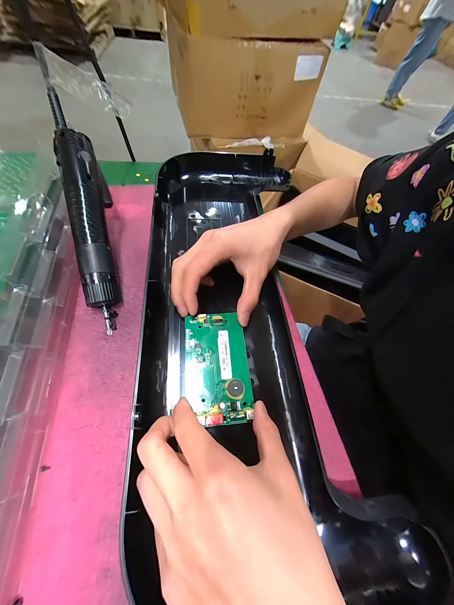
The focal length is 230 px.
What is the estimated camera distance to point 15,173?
267 millimetres

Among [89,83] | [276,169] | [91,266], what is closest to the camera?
[91,266]

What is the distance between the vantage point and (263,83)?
32.21 inches

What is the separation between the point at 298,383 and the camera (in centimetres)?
22.1

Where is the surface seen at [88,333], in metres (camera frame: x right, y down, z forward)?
(-0.144, 0.032, 0.237)

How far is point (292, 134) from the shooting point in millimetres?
1001

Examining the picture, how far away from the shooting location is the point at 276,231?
0.251 metres

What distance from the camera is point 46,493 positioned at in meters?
0.169

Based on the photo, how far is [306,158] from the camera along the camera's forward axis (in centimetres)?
93.8

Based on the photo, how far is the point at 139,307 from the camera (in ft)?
0.842

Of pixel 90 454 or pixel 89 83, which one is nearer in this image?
pixel 90 454

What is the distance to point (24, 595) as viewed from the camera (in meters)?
0.144

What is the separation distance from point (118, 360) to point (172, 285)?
0.300 ft

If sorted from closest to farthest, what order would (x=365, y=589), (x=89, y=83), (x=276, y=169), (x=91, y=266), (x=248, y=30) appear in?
(x=365, y=589)
(x=91, y=266)
(x=89, y=83)
(x=276, y=169)
(x=248, y=30)

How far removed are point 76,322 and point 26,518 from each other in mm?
155

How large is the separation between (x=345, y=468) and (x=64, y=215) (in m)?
0.379

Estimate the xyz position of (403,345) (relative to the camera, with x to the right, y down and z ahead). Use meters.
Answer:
(0.213, 0.052, 0.274)

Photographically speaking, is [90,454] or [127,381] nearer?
[90,454]

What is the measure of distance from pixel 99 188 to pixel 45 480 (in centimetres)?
27.7

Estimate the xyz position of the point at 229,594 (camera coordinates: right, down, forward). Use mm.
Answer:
(1, 133, 104)

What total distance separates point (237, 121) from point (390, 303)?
0.939 metres

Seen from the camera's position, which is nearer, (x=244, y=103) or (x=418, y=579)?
(x=418, y=579)
